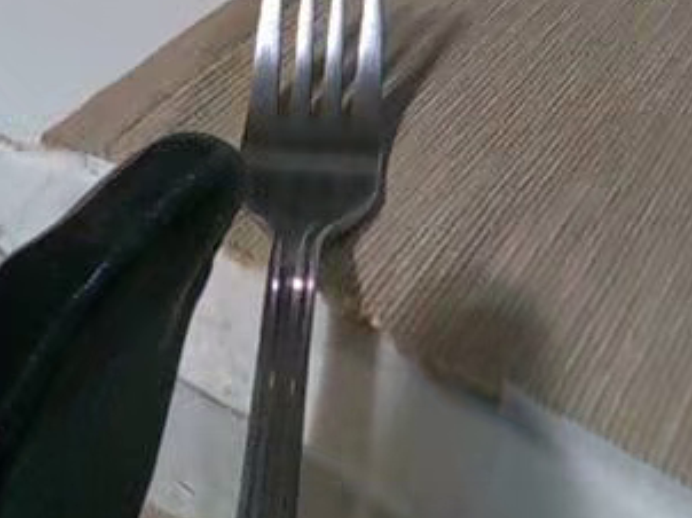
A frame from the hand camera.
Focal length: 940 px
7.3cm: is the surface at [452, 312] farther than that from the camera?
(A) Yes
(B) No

A

